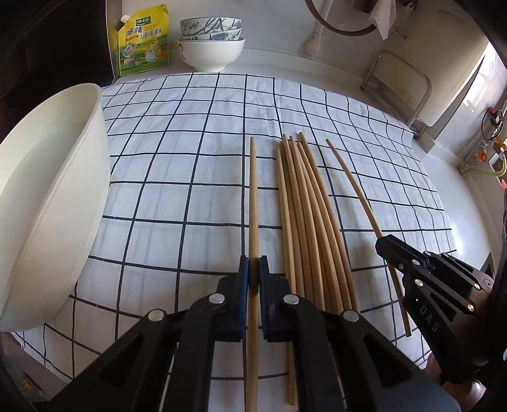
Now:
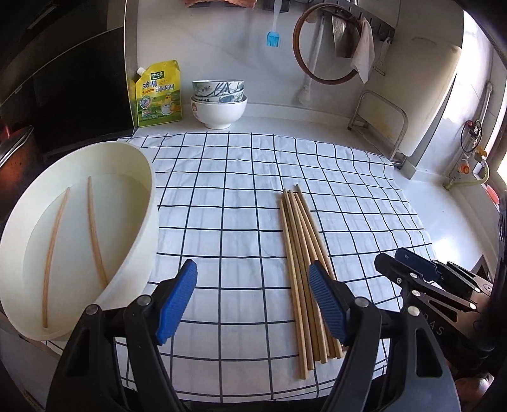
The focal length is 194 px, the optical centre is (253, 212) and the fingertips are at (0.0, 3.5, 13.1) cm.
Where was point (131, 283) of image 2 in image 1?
[50, 263]
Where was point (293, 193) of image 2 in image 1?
[295, 142]
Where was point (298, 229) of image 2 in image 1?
[300, 186]
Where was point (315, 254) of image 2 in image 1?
[322, 224]
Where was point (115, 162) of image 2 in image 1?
[74, 110]
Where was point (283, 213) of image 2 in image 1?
[281, 165]
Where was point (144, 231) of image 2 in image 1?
[60, 183]
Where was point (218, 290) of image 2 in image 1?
[176, 273]
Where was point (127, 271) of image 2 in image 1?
[37, 248]
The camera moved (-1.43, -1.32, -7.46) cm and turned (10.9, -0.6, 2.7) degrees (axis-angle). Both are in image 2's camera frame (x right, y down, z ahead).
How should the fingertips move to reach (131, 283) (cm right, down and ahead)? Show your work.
Match in image 1: (50, 263)
Lens distortion: too large to triangulate
Estimated depth ≈ 12.9 cm
Right of the camera ≈ -10.0 cm
Down from the camera ≈ 5.8 cm
From the fingertips = (right, down, depth) − fingertips = (-10.0, 5.8, 12.9) − (0.0, 3.5, 13.1) = (-10.0, 2.3, -0.2) cm
Between the fingers? no
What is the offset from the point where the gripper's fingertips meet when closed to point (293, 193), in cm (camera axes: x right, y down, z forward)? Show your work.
Match in image 1: (295, 142)
Lens distortion: too large to triangulate
Estimated depth ≈ 29.0 cm
Right of the camera ≈ 6.2 cm
Down from the camera ≈ -2.9 cm
From the fingertips = (right, down, depth) − fingertips = (6.2, -2.9, 29.0) − (0.0, 3.5, 13.1) = (6.2, -6.4, 15.9) cm
Between the fingers? no
